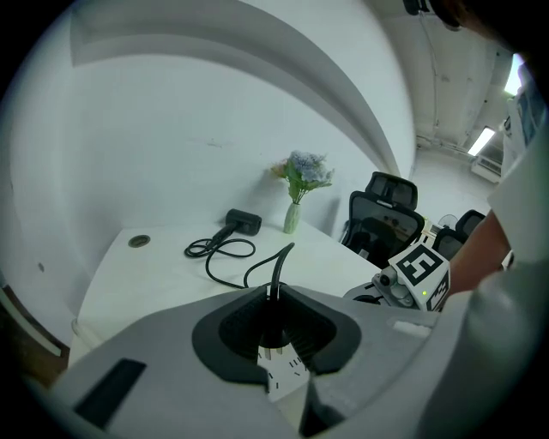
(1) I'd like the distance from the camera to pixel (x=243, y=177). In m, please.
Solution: 0.483 meters
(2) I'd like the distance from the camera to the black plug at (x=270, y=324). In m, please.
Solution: 0.095 meters
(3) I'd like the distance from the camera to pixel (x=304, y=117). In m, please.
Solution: 0.514 meters
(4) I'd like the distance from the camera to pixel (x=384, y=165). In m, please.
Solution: 1.325 meters
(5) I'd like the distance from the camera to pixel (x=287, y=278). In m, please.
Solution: 0.305 meters
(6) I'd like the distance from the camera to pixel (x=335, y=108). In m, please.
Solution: 0.587 meters
